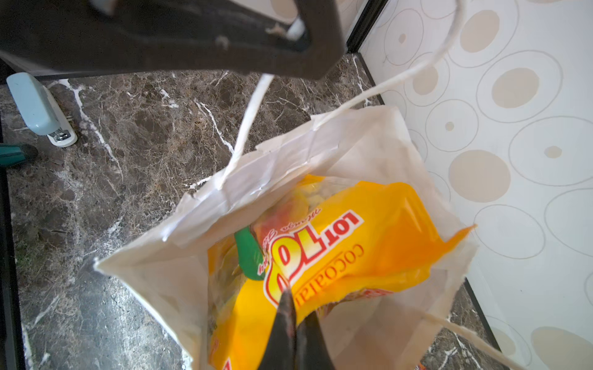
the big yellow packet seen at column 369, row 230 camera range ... 92 millimeters
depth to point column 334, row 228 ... 97 millimeters
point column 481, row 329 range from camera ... 442 millimeters
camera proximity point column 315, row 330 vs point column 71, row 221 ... Point column 315, row 330
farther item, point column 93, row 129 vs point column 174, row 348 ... Point column 93, row 129
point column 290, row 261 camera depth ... 93 millimeters
